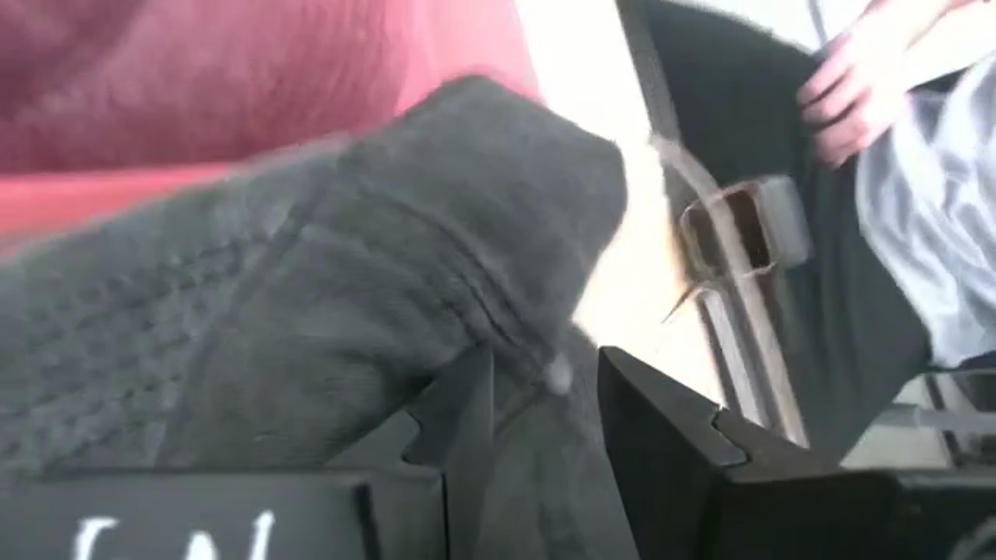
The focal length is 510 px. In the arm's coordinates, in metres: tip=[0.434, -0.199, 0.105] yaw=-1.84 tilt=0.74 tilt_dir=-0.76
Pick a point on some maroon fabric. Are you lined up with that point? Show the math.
Maroon fabric: pixel (157, 83)
Spot straight below the gripper: (534, 376)
Offset right in the image ≈ -0.088 m
Offset up in the image ≈ 0.068 m
Image right, in the arm's axes = (cos(yaw), sin(yaw)) = (cos(-1.84), sin(-1.84)) = (-0.266, -0.964)
Image up, in the arm's axes = (-sin(yaw), cos(yaw)) = (0.964, -0.266)
Move = offset right × image right + offset up × image up = -0.088 × (-0.266, -0.964) + 0.068 × (0.964, -0.266) = (0.089, 0.067) m
Goal = tip + move = (0.434, -0.199) + (0.089, 0.067) = (0.523, -0.132) m
Length of the move = √(0.089² + 0.067²) = 0.111 m
Lined up (within 0.02 m)? 0.111 ≥ 0.02, so no
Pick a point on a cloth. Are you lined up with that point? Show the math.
Cloth: pixel (229, 324)
Spot straight below the gripper: (534, 376)
Offset right in the image ≈ -0.065 m
Offset up in the image ≈ 0.009 m
Image right, in the arm's axes = (cos(yaw), sin(yaw)) = (cos(-1.84), sin(-1.84)) = (-0.266, -0.964)
Image up, in the arm's axes = (-sin(yaw), cos(yaw)) = (0.964, -0.266)
Move = offset right × image right + offset up × image up = -0.065 × (-0.266, -0.964) + 0.009 × (0.964, -0.266) = (0.026, 0.060) m
Goal = tip + move = (0.434, -0.199) + (0.026, 0.060) = (0.460, -0.139) m
Length of the move = √(0.026² + 0.060²) = 0.065 m
Lined up (within 0.02 m)? 0.065 ≥ 0.02, so no
